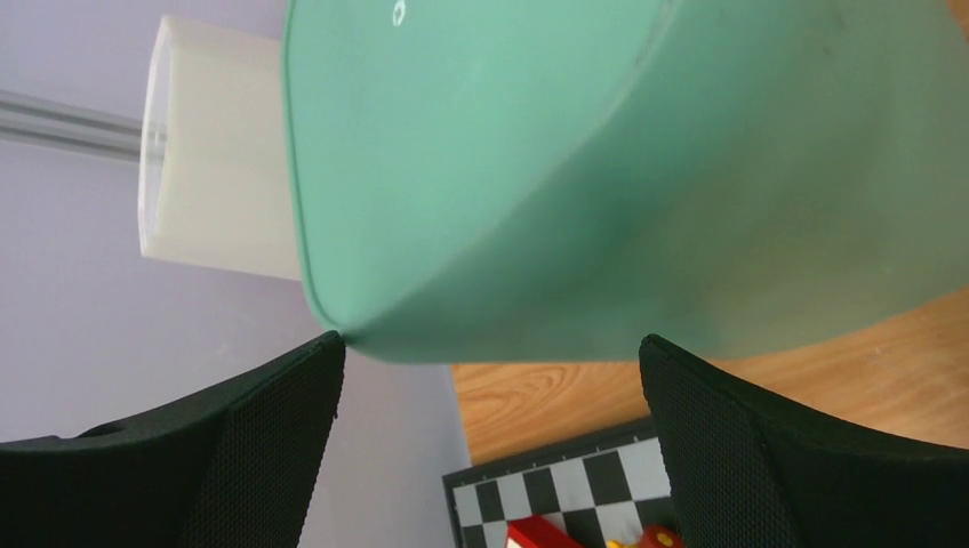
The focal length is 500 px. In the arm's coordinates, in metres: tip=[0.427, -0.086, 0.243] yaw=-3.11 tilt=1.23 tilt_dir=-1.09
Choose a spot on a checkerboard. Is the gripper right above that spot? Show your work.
Checkerboard: pixel (590, 482)
Spot straight below the gripper: (785, 350)
Gap right in the picture: about -0.134 m
Gap up in the picture: about -0.099 m
Picture right, in the arm's axes = (cos(yaw), sin(yaw)) = (cos(-3.11), sin(-3.11)) = (-1.000, -0.032)
Picture up, in the arm's axes = (-sin(yaw), cos(yaw)) = (0.032, -1.000)
Move = gap right * picture right + gap up * picture up = -0.134 * (-1.000, -0.032) + (-0.099) * (0.032, -1.000) = (0.131, 0.103) m
New position = tip + move = (0.427, -0.086) + (0.131, 0.103) = (0.558, 0.017) m
Length of the move = sqrt(0.131^2 + 0.103^2) = 0.167 m
Lined up (within 0.02 m)? 0.167 >= 0.02, so no
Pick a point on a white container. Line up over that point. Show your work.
White container: pixel (213, 179)
Spot straight below the gripper: (785, 350)
Gap right in the picture: about -0.205 m
Gap up in the picture: about 0.094 m
Picture right, in the arm's axes = (cos(yaw), sin(yaw)) = (cos(-3.11), sin(-3.11)) = (-1.000, -0.032)
Picture up, in the arm's axes = (-sin(yaw), cos(yaw)) = (0.032, -1.000)
Move = gap right * picture right + gap up * picture up = -0.205 * (-1.000, -0.032) + 0.094 * (0.032, -1.000) = (0.208, -0.087) m
New position = tip + move = (0.427, -0.086) + (0.208, -0.087) = (0.635, -0.173) m
Length of the move = sqrt(0.208^2 + (-0.087)^2) = 0.225 m
Lined up to begin with (within 0.02 m)? 0.225 >= 0.02, so no
